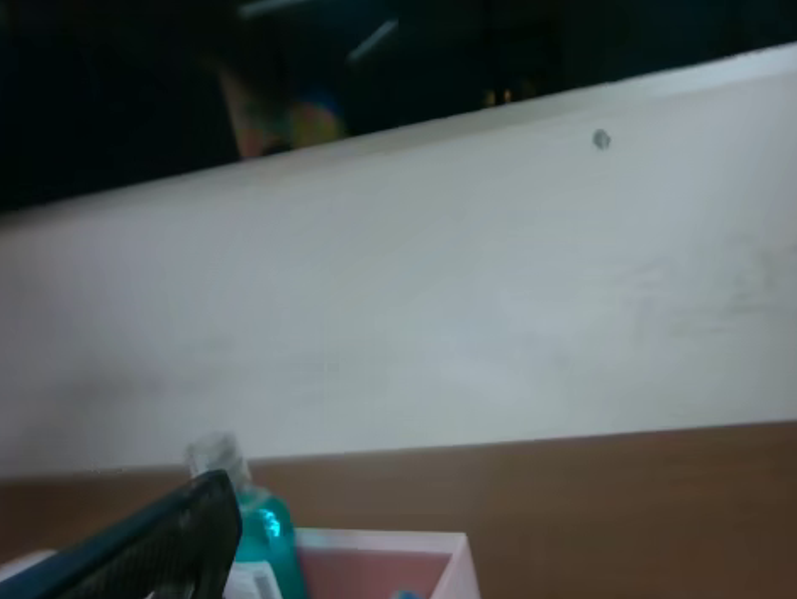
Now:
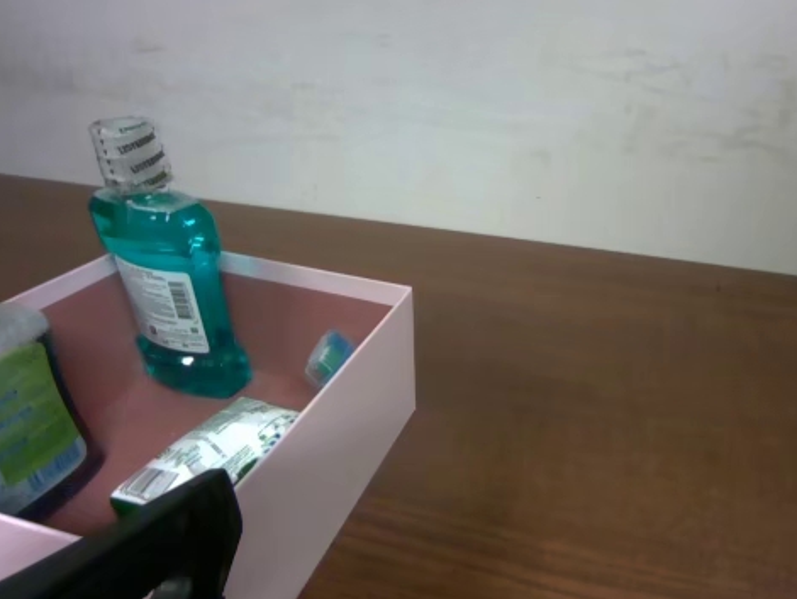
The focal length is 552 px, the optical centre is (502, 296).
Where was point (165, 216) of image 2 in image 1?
[246, 514]
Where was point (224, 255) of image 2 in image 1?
[297, 532]
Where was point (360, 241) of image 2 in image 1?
[415, 474]
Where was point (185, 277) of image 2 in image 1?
[266, 564]
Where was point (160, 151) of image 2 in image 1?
[239, 458]
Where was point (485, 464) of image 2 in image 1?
out of view
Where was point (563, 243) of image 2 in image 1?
[604, 434]
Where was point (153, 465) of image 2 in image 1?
out of view
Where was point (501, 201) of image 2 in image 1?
[537, 407]
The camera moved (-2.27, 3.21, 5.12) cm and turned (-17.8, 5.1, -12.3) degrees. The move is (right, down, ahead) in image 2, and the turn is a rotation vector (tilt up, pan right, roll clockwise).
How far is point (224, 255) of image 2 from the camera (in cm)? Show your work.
Same point in image 1: (297, 532)
Lens distortion: small
Without the rotation = (297, 532) rotated by (17.8, -5.1, 12.3) degrees = (228, 303)
Shift in y = 303 - 255 = 48 px
Pixels from centre = 303 - 296 = 7 px
Depth = (focal length · move down - pixels from centre · move ahead) / shift = (552 · 3.21 - 7 · 5.12) / 48 = (1771.92 - 35.84) / 48 = 1736.08 / 48 = 36.2 cm
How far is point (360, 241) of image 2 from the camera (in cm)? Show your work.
Same point in image 1: (415, 474)
Lens distortion: small
Without the rotation = (415, 474) rotated by (17.8, -5.1, 12.3) degrees = (352, 273)
Shift in y = 273 - 241 = 32 px
Pixels from centre = 273 - 296 = -23 px
Depth = (focal length · move down - pixels from centre · move ahead) / shift = (552 · 3.21 - (-23) · 5.12) / 32 = (1771.92 - (-117.76)) / 32 = 1889.68 / 32 = 59.1 cm
